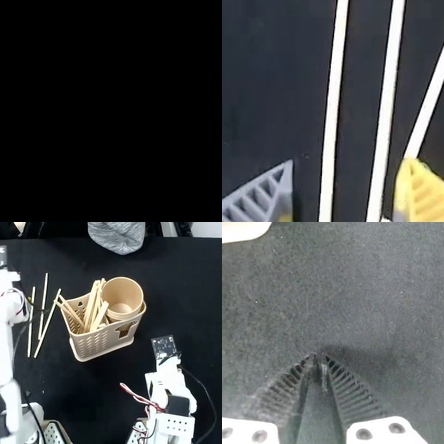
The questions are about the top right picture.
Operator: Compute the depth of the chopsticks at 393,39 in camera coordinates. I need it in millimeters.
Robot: Close to 255 mm.
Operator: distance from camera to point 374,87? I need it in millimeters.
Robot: Roughly 253 mm.
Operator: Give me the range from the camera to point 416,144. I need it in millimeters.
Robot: Somewhere near 247 mm.
